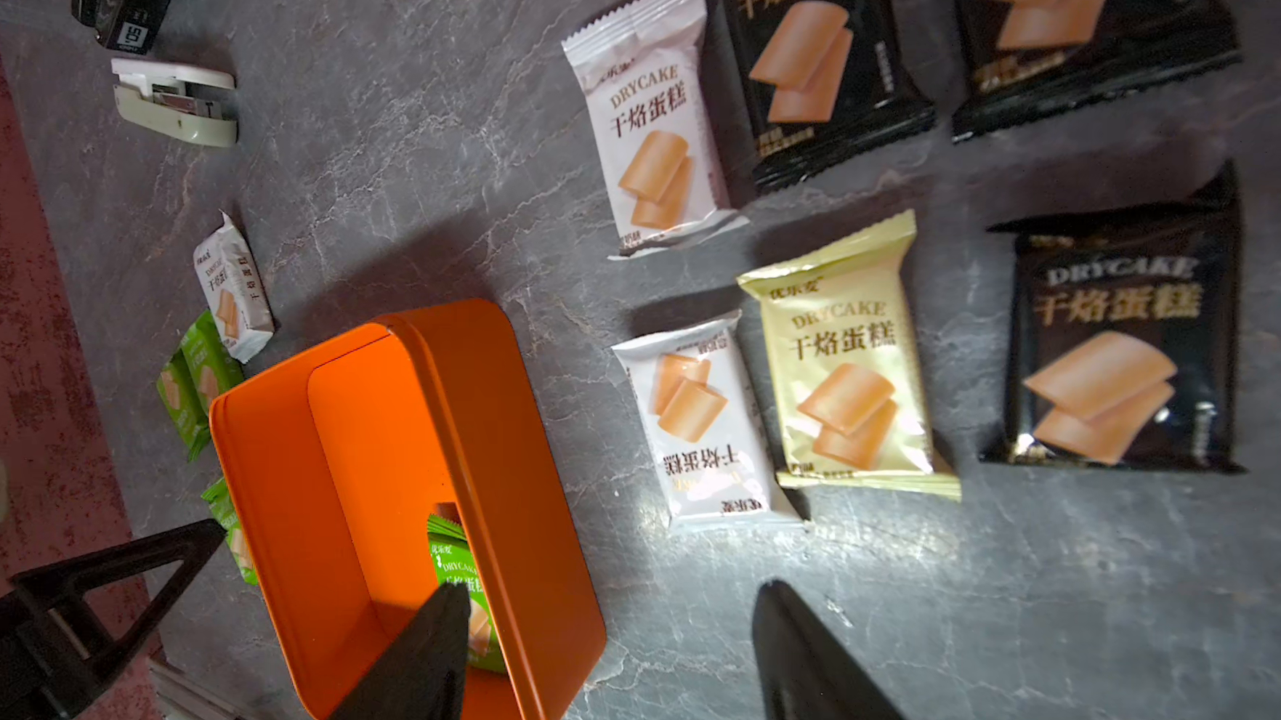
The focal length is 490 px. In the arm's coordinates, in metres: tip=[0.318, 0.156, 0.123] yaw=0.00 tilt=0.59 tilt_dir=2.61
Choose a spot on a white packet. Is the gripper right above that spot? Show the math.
White packet: at (703, 428)
Going straight down, the gripper lands at: (743, 439)
Offset right in the image ≈ -0.016 m
Offset up in the image ≈ 0.001 m
Image right, in the arm's axes = (cos(yaw), sin(yaw)) = (cos(0.00), sin(0.00)) = (1.000, 0.000)
Image up, in the arm's axes = (-sin(yaw), cos(yaw)) = (0.000, 1.000)
Move = offset right * image right + offset up * image up = -0.016 * (1.000, 0.000) + 0.001 * (0.000, 1.000) = (-0.016, 0.001) m
Goal = tip + move = (0.318, 0.156) + (-0.016, 0.001) = (0.302, 0.157) m
Distance to move = sqrt((-0.016)^2 + 0.001^2) = 0.016 m
Lined up (within 0.02 m)? 0.016 < 0.02, so yes
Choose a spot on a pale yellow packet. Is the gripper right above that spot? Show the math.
Pale yellow packet: at (839, 328)
Going straight down, the gripper lands at: (743, 439)
Offset right in the image ≈ 0.029 m
Offset up in the image ≈ 0.041 m
Image right, in the arm's axes = (cos(yaw), sin(yaw)) = (cos(0.00), sin(0.00)) = (1.000, 0.000)
Image up, in the arm's axes = (-sin(yaw), cos(yaw)) = (0.000, 1.000)
Move = offset right * image right + offset up * image up = 0.029 * (1.000, 0.000) + 0.041 * (0.000, 1.000) = (0.029, 0.041) m
Goal = tip + move = (0.318, 0.156) + (0.029, 0.041) = (0.347, 0.197) m
Distance to move = sqrt(0.029^2 + 0.041^2) = 0.050 m
Lined up (within 0.02 m)? 0.050 >= 0.02, so no
